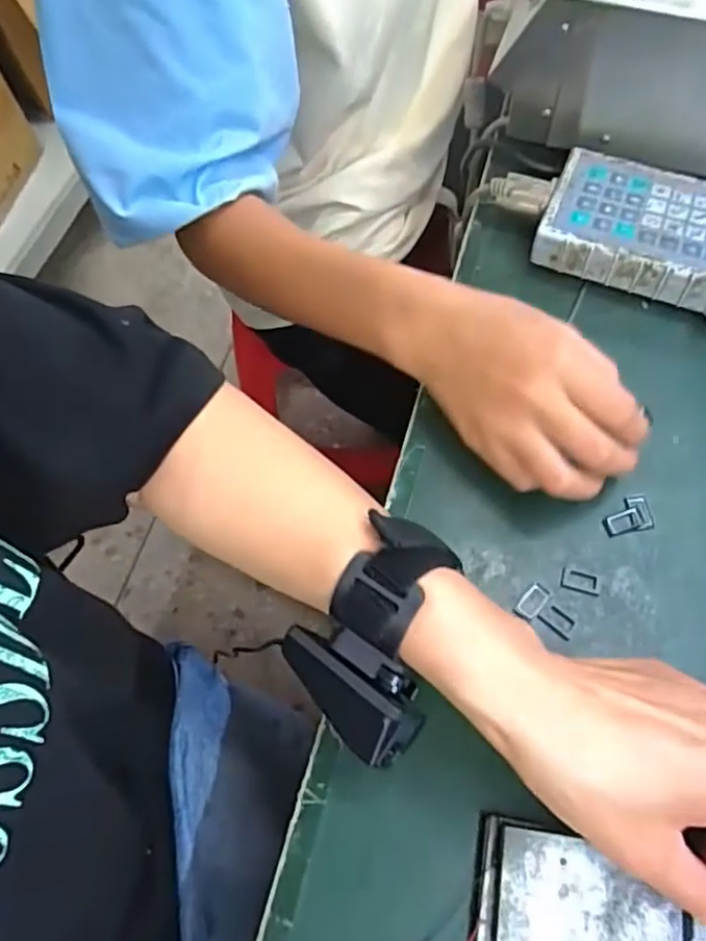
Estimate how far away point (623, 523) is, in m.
0.36
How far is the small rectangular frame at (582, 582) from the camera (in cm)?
34.6
